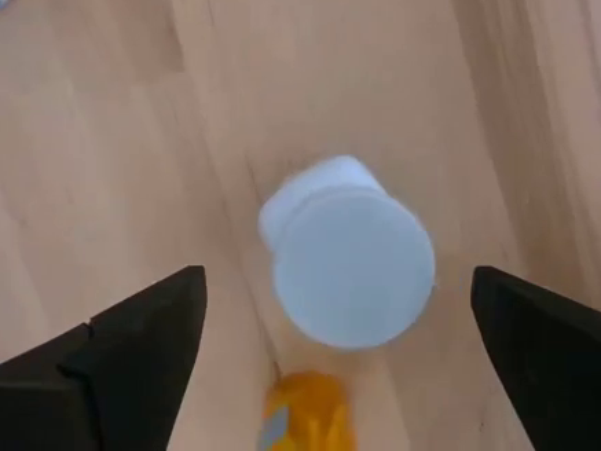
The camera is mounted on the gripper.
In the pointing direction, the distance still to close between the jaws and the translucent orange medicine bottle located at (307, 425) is 2.7 centimeters.
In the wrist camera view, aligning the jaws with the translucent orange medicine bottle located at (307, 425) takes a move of 0.9 centimeters to the left and 7.5 centimeters down.
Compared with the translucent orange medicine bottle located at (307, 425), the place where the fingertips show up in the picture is higher.
